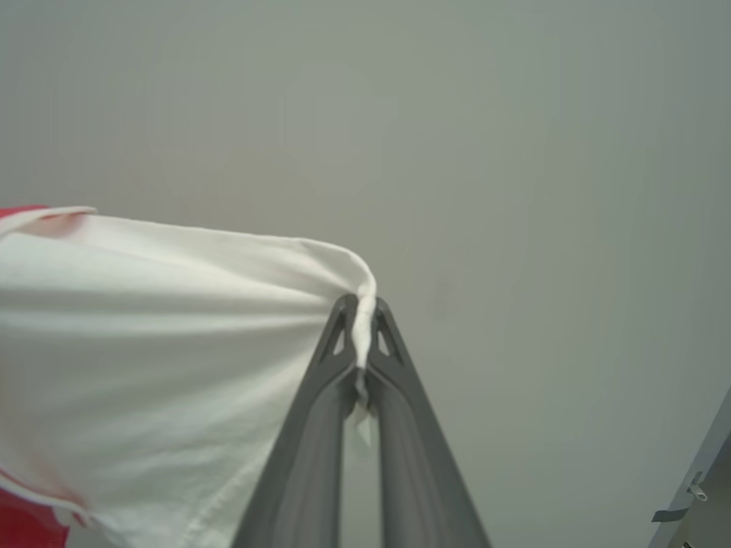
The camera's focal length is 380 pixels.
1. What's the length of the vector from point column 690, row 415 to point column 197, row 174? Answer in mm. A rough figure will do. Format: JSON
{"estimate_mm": 550}
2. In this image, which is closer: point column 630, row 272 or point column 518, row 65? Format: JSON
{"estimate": "point column 518, row 65"}
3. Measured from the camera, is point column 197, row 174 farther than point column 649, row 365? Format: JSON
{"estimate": false}
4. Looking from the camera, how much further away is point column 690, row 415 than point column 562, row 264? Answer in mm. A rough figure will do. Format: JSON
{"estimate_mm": 66}
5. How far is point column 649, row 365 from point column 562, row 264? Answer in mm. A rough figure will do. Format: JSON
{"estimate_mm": 153}
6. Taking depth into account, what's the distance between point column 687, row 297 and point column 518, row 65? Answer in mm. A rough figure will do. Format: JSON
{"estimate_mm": 272}
